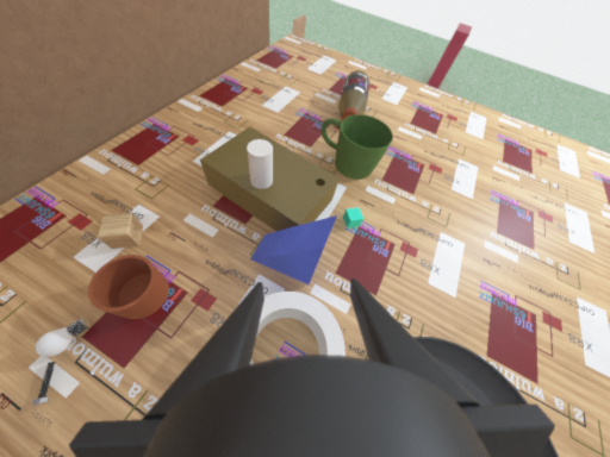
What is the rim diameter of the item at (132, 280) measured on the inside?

~0.053 m

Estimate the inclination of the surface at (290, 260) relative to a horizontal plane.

~89 degrees

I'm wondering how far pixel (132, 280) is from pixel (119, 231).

~0.061 m

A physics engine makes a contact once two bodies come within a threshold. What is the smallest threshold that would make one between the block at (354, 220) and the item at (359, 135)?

~0.076 m

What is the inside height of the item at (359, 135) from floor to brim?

~0.069 m

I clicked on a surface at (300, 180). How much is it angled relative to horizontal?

~0 degrees

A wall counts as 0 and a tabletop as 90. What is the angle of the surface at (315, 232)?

~39 degrees

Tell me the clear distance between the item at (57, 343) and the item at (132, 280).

~0.023 m

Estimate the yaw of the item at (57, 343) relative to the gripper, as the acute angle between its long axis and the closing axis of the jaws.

~43 degrees

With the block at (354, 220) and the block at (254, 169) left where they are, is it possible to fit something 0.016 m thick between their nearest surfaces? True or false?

true

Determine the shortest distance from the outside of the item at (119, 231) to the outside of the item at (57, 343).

~0.087 m

